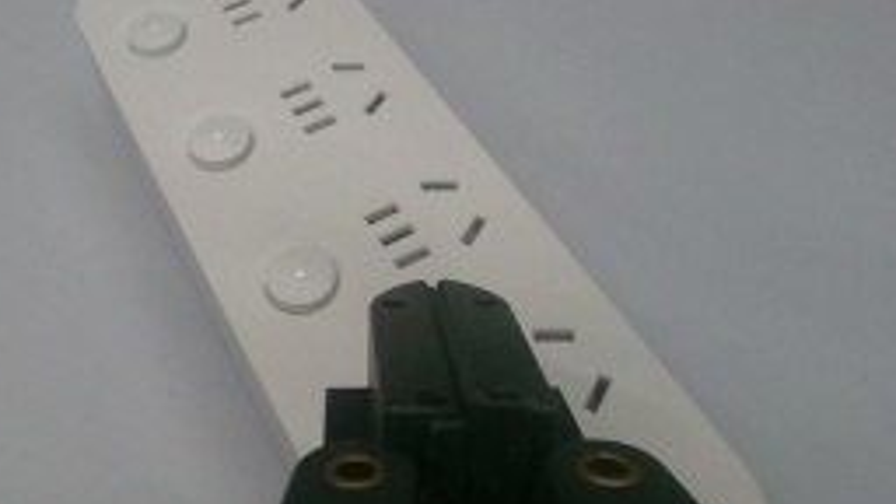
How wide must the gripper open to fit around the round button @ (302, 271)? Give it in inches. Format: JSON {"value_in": 0.6}
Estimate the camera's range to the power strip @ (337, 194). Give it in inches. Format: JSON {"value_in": 6.6}
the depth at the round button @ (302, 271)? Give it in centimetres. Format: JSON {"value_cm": 15.6}
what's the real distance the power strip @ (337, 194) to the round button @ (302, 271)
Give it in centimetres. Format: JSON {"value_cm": 2.2}
